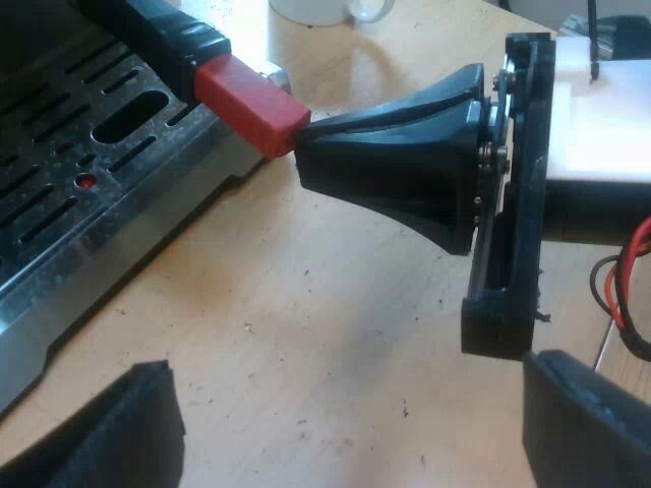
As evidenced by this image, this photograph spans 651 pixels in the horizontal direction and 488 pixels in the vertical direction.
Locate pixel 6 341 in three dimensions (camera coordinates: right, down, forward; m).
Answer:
(-0.145, 0.036, 0.276)

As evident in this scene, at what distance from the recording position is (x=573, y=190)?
200 millimetres

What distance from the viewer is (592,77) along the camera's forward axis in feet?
0.70

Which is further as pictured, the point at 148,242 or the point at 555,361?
the point at 148,242

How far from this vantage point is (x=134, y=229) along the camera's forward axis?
32.9 cm

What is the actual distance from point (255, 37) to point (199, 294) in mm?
269

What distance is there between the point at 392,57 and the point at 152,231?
29.4 centimetres

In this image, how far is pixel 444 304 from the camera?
0.38 meters

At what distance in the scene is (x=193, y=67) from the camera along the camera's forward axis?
0.25 m

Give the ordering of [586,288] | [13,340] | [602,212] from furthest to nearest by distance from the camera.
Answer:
1. [586,288]
2. [13,340]
3. [602,212]

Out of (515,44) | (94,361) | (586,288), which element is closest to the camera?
(515,44)

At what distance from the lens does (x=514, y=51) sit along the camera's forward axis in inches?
9.62

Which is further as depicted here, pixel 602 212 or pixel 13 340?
pixel 13 340

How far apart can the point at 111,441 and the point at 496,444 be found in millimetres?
276

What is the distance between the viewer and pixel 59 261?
29.9 cm

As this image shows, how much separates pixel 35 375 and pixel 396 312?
0.644 feet

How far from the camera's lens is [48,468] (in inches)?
3.16

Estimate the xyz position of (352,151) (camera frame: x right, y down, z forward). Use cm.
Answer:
(0.7, -3.9, 22.2)

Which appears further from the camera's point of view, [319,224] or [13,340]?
[319,224]

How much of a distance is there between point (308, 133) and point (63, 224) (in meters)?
0.15

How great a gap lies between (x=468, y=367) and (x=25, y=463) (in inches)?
11.79

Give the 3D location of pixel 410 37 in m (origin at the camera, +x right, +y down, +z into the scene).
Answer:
(0.069, -0.202, 0.562)

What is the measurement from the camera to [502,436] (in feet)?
1.09
